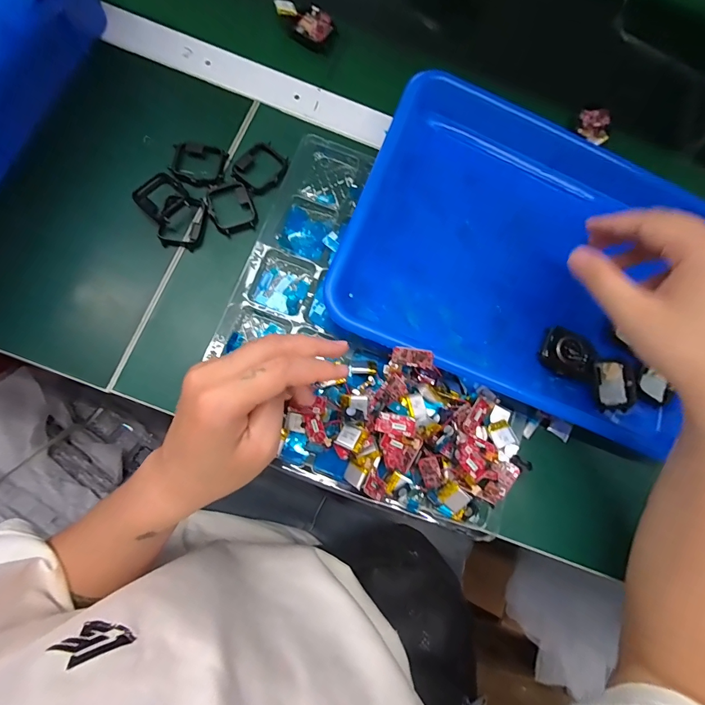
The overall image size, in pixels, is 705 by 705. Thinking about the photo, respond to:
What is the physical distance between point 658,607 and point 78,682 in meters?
0.340

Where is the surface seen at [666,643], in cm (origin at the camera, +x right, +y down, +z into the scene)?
(20.3, 18.8, 24.3)

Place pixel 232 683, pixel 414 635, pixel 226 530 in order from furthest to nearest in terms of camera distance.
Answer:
pixel 226 530 → pixel 414 635 → pixel 232 683

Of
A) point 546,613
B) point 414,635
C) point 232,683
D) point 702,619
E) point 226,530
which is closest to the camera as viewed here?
point 232,683

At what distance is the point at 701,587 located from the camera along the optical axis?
9.14 inches

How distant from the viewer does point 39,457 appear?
0.653 m

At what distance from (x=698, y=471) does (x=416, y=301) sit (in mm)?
208

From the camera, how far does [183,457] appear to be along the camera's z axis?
0.214m

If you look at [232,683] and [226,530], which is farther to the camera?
[226,530]

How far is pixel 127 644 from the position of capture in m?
0.200

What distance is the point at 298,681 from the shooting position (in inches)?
8.92

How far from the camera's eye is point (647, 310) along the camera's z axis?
0.719 feet

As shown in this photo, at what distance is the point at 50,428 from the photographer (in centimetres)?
70.8

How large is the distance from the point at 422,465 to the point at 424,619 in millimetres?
190

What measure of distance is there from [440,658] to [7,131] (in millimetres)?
585

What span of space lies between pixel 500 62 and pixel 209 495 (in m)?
1.293

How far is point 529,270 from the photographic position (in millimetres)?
329

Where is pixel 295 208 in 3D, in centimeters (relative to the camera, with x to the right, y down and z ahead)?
(-5.1, -12.8, 33.9)

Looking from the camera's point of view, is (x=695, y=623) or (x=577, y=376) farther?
(x=577, y=376)

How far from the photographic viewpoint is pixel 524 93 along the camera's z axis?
1.098 meters

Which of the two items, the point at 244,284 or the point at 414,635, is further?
the point at 414,635

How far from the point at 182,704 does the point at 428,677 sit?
0.248 m

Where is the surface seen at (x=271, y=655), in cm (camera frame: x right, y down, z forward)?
(-5.1, 19.2, 23.7)
